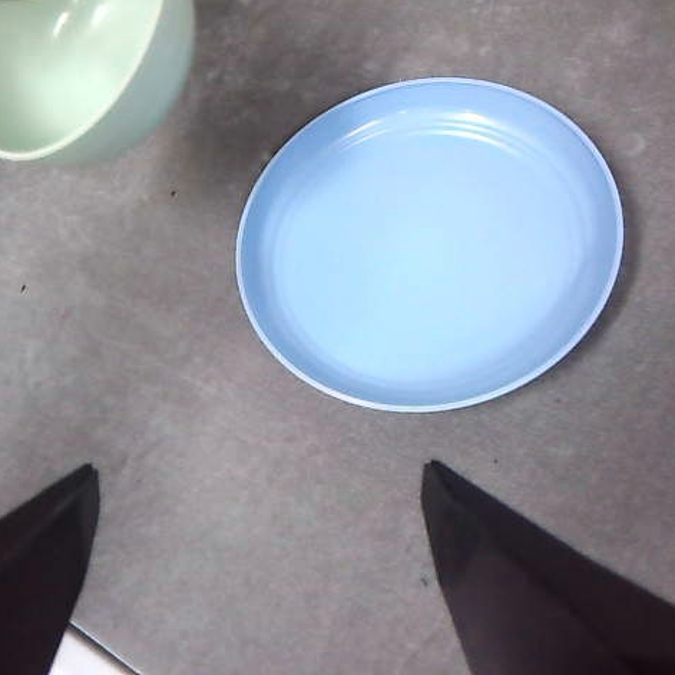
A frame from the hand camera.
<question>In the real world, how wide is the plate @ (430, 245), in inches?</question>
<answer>I'd put it at 8in.</answer>
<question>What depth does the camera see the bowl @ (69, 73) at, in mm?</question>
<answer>The bowl @ (69, 73) sits about 360mm away.</answer>
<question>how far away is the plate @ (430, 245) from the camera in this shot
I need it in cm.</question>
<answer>The camera is 36cm from the plate @ (430, 245).</answer>
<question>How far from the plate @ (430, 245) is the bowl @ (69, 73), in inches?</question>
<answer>About 9in apart.</answer>
